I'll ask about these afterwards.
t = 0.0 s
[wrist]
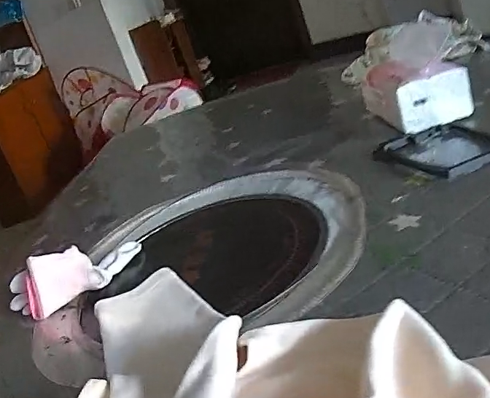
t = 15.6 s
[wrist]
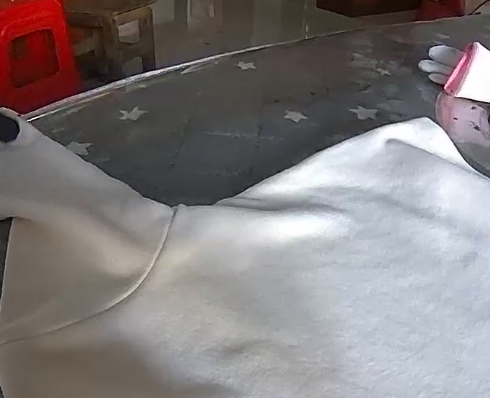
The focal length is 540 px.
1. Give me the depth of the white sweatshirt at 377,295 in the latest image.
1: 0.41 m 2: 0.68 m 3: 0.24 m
3
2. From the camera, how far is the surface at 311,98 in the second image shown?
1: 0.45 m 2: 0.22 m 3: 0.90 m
1
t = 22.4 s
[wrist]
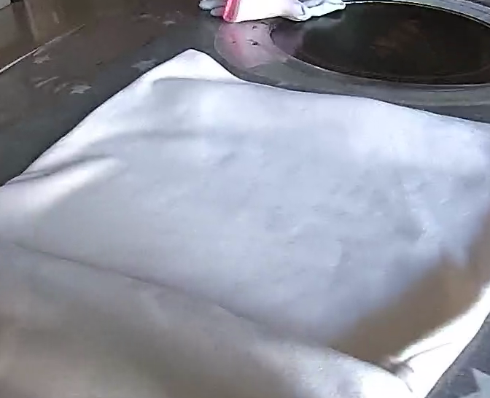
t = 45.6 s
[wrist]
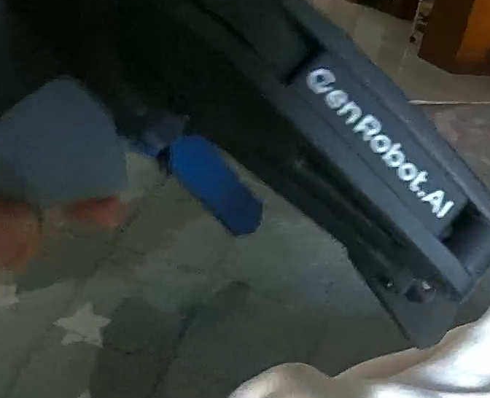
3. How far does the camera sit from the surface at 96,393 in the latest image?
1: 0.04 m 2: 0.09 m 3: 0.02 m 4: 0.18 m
4
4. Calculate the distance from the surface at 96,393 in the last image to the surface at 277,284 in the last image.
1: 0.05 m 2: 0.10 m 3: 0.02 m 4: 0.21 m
2
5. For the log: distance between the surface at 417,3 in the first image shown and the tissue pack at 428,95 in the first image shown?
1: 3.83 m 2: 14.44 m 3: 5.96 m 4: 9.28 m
1
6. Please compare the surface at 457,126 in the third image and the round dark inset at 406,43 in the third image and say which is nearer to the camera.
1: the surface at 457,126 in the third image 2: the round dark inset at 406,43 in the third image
1
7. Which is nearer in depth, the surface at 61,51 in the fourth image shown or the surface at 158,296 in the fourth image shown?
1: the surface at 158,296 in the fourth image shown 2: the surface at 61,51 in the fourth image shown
2
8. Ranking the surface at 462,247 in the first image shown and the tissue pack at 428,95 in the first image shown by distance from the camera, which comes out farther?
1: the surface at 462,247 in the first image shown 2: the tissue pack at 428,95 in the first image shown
2
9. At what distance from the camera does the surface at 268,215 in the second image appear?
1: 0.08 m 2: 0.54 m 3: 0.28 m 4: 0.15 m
3
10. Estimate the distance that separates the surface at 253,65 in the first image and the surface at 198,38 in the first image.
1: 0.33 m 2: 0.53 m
2
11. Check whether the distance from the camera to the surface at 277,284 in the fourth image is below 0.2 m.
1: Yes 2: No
2
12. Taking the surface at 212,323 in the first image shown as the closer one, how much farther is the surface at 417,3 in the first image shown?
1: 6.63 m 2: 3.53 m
2
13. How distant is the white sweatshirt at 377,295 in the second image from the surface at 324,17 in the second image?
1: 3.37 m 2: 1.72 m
1
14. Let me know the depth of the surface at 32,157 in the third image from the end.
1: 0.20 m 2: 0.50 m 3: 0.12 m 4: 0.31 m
4
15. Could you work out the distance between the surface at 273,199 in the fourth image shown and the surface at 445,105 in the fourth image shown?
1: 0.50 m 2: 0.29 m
2
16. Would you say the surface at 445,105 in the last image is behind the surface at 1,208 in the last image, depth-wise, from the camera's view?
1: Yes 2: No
1
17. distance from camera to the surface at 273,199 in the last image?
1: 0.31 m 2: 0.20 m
1
